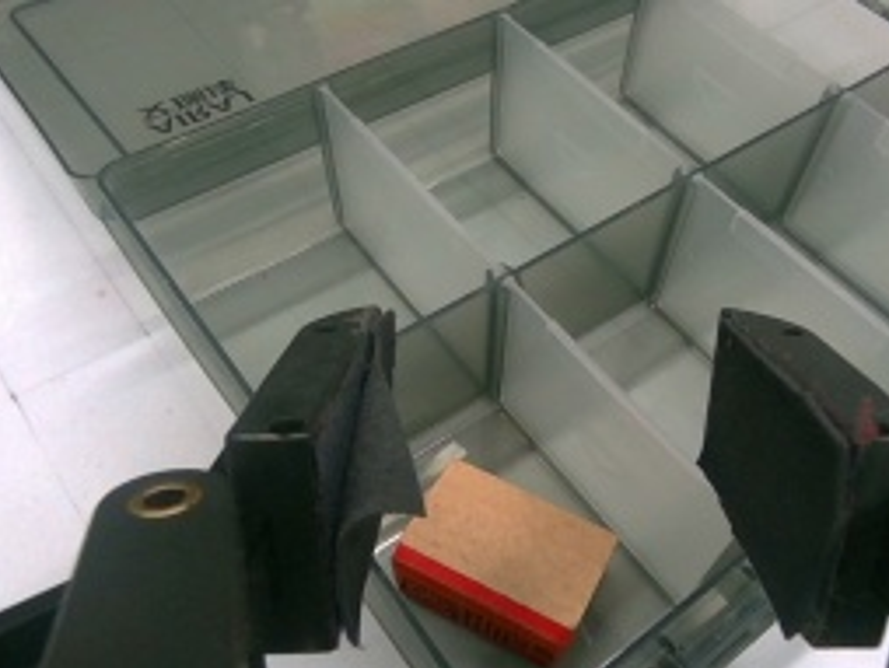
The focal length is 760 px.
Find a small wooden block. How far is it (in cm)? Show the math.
Pixel: (502, 557)
Opposite edges: (414, 522), (585, 602)
Size in pixels = sqrt((585 - 414)^2 + (602 - 522)^2) = 189 px
Physical size: about 3.4 cm
Depth = focal length * physical size / size in pixels = 760 * 3.4 / 189 = 13.7 cm
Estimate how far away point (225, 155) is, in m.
0.16
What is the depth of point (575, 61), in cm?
21.1
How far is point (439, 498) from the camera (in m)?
0.14
